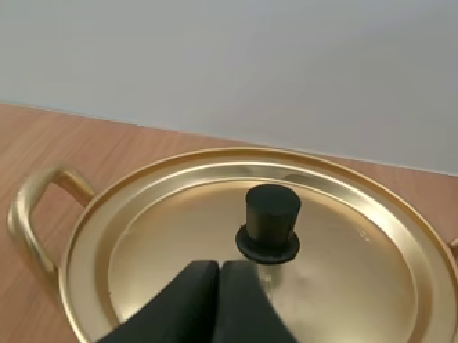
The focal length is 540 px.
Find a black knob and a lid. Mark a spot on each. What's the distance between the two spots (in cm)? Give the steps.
Black knob: pixel (266, 238), depth ≈ 22.5 cm
Lid: pixel (361, 280), depth ≈ 22.4 cm
Gap across the image ≈ 4.3 cm
Depth gap = 22.5 - 22.4 = 0.1 cm
Distance = sqrt(gap across the image^2 + depth gap^2) = sqrt(4.3^2 + 0.1^2) = 4.3 cm
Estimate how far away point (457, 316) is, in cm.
20.9
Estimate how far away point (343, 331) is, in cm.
20.3
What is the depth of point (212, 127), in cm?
44.6
